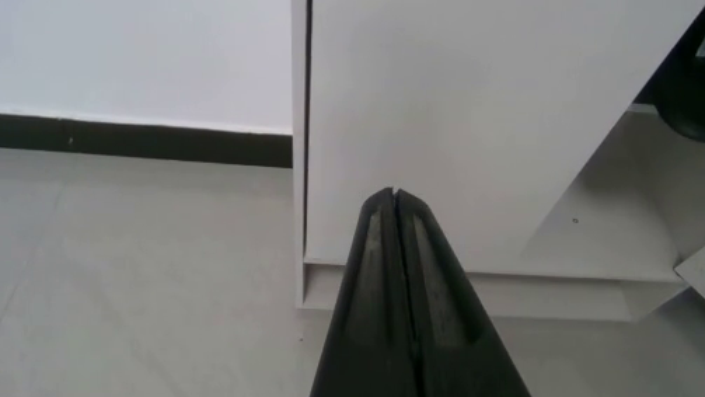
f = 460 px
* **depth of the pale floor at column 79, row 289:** 684 millimeters
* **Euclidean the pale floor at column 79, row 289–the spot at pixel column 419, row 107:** 592 millimeters
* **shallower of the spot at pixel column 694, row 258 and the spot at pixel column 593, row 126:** the spot at pixel column 593, row 126
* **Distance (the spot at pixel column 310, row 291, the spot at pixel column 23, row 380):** 402 millimeters
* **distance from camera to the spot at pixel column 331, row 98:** 384 millimeters
